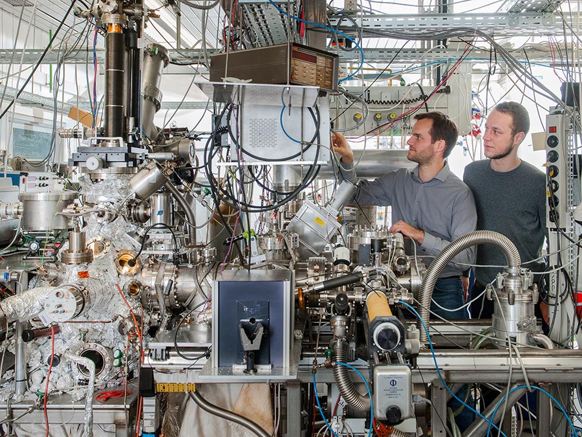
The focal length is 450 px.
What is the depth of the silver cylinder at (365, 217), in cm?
392.5
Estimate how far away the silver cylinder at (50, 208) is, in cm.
225.6
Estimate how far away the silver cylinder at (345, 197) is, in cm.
236.5
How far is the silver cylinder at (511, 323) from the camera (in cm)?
162.5
